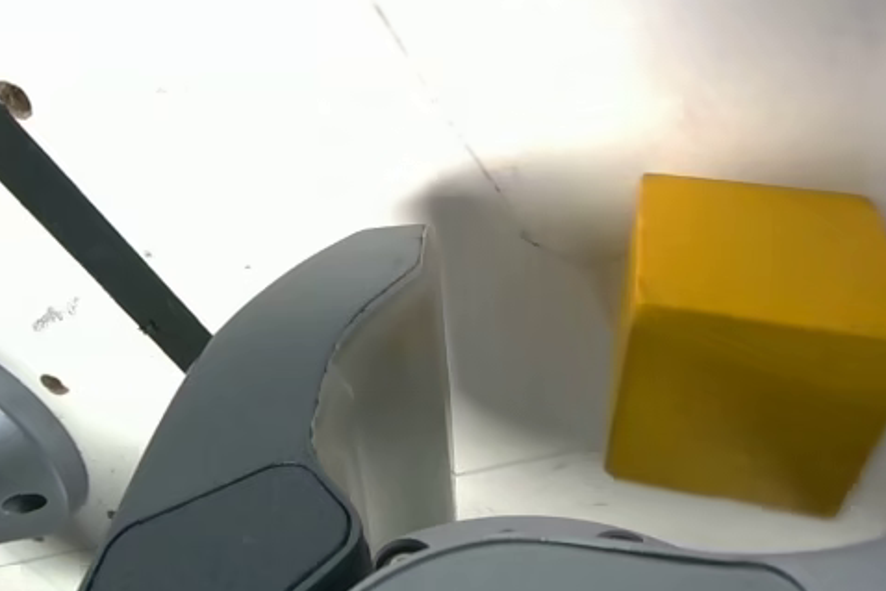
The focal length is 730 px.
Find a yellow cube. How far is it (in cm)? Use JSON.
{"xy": [762, 336], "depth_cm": 10.1}
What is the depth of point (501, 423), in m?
0.186
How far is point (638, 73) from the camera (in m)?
0.124
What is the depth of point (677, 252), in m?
0.113
